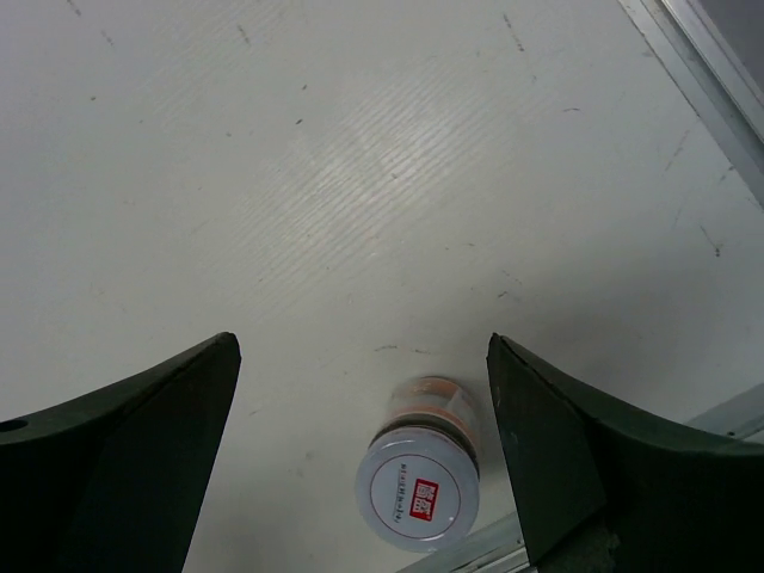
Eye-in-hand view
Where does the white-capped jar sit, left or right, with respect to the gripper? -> right
